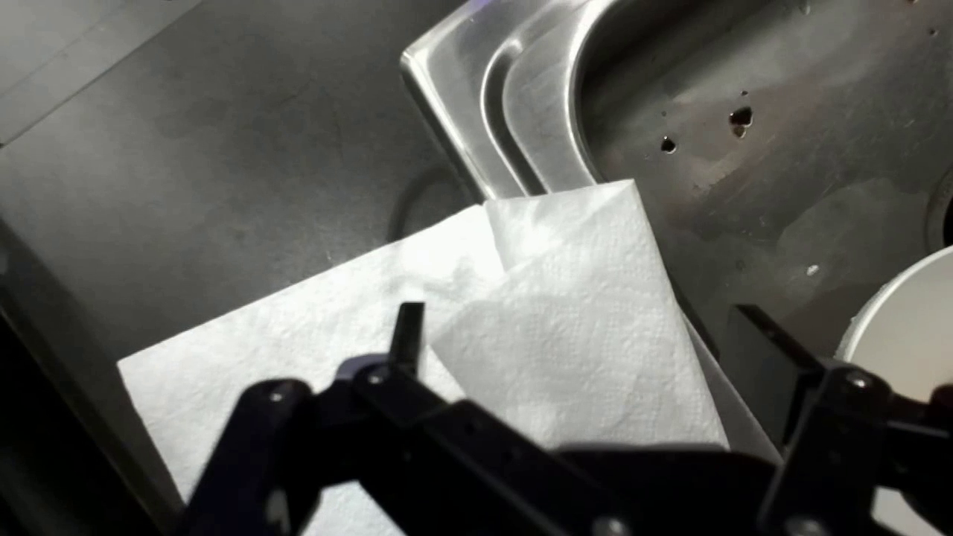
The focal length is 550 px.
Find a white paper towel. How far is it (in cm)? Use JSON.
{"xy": [557, 337], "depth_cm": 18.7}
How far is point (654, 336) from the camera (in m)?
0.197
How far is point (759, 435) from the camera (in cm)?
21.5
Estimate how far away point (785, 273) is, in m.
0.345
